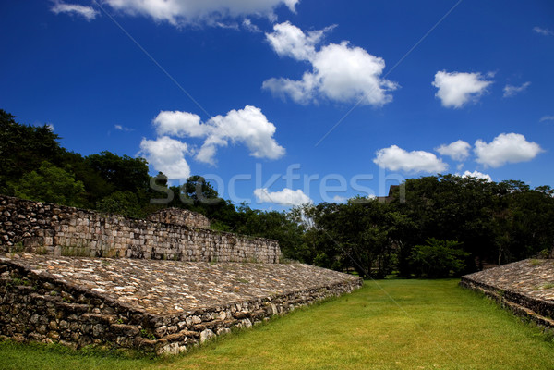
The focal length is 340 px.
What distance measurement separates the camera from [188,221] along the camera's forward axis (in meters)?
16.8

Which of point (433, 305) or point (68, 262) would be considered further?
point (433, 305)

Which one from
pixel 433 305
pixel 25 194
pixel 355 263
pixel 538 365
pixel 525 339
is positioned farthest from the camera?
pixel 355 263

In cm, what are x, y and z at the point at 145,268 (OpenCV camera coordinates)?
(-366, 232, 949)

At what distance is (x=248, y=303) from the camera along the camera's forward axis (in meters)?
9.02

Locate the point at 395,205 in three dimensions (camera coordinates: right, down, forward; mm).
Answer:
(12809, 2243, 36844)

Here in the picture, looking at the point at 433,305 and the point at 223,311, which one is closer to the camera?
the point at 223,311

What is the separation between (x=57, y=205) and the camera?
850 centimetres

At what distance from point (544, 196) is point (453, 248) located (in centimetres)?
1204

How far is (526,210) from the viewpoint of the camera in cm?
3303

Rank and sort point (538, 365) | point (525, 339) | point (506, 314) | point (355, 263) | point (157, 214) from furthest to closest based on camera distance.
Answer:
point (355, 263), point (157, 214), point (506, 314), point (525, 339), point (538, 365)

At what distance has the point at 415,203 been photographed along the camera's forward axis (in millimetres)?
36438

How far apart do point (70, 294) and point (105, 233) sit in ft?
12.6

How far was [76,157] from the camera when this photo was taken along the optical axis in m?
47.8

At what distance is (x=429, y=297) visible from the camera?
16.2 meters

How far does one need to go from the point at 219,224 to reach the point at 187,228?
22.6 metres

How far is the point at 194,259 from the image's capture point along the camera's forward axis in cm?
1355

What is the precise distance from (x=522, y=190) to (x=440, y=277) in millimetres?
18085

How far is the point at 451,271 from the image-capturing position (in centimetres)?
3816

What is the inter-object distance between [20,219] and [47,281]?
226 cm

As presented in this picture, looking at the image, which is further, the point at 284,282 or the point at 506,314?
the point at 284,282

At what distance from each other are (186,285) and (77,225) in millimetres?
3240

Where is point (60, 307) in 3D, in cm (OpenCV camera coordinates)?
(-377, 213, 594)
